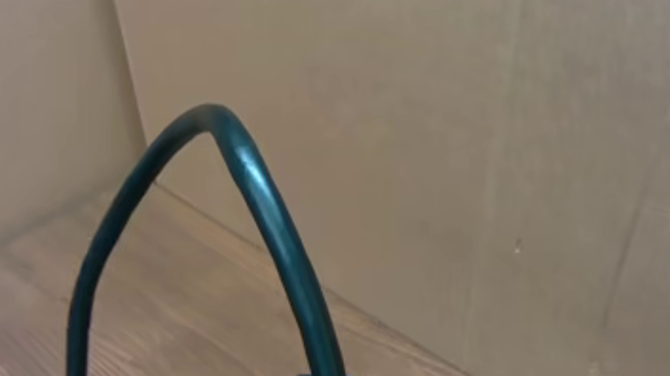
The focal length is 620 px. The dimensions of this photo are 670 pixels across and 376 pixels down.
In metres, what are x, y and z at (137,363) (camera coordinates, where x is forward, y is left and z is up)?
(0.817, 0.258, -0.230)

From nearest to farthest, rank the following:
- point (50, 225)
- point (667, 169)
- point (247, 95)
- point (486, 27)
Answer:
point (667, 169) < point (486, 27) < point (247, 95) < point (50, 225)

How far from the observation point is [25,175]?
3.376 ft

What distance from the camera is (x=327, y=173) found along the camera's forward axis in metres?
0.781

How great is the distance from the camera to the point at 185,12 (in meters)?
0.842

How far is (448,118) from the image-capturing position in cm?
59.9

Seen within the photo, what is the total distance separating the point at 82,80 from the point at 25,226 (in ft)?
0.883

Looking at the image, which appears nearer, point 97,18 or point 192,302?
point 192,302

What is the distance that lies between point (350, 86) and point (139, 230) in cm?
54.2

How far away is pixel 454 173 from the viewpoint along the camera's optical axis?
2.064ft

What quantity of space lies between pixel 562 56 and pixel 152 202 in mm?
823

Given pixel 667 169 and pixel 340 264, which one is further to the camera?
pixel 340 264

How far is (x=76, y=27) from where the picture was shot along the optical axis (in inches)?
38.95

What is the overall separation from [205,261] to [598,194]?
634 millimetres

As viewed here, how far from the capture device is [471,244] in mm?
659

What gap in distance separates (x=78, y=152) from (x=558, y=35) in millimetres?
871

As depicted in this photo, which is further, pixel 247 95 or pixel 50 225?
pixel 50 225

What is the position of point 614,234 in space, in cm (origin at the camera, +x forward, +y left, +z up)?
(53.0, -24.4, -4.1)

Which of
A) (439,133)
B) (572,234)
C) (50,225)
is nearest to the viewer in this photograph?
(572,234)

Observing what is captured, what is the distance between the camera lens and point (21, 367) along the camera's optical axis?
82.5cm

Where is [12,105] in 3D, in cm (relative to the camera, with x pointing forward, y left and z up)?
(96.7, 49.9, 12.8)

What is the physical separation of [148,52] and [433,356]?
0.620 m

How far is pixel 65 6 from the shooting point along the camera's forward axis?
3.160 feet
